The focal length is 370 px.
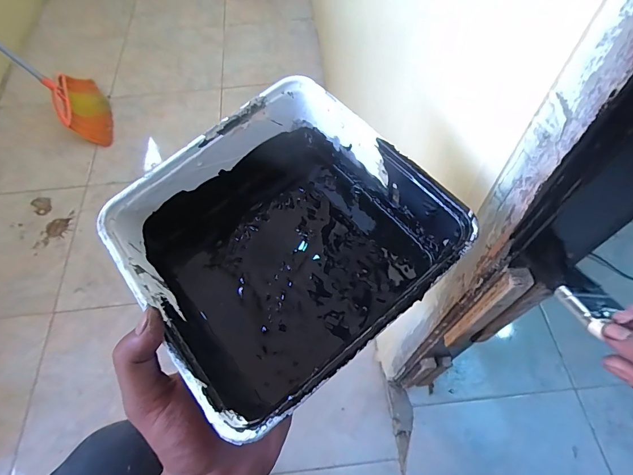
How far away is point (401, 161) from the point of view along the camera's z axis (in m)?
0.26

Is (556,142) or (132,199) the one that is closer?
(556,142)

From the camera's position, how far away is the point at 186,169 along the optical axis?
292 mm

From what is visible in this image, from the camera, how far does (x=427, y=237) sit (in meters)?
0.28

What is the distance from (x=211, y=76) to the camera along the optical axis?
134.7cm

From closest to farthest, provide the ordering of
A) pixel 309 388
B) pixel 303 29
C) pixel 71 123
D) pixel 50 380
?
pixel 309 388 → pixel 50 380 → pixel 71 123 → pixel 303 29

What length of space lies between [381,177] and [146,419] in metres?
0.23

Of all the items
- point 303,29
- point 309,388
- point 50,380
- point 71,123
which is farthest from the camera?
point 303,29

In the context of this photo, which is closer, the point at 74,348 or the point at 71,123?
the point at 74,348

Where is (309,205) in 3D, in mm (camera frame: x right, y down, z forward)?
(-7, -28, 323)

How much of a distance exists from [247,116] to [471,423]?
75.7 cm

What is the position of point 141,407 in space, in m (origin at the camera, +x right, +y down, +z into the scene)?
(-0.104, 0.100, 0.220)

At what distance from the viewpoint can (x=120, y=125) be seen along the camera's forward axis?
119.5cm

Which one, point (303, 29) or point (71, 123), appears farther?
point (303, 29)

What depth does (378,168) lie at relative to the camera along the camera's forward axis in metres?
0.28

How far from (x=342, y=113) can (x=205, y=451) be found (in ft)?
0.81

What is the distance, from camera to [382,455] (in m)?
0.75

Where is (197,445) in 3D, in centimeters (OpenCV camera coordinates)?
(-7.1, 12.5, 22.3)

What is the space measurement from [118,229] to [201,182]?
7.3cm

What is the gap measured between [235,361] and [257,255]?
0.280ft

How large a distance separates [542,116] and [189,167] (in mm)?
249

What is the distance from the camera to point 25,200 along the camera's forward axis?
104.9cm

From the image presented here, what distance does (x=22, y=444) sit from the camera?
2.500 feet
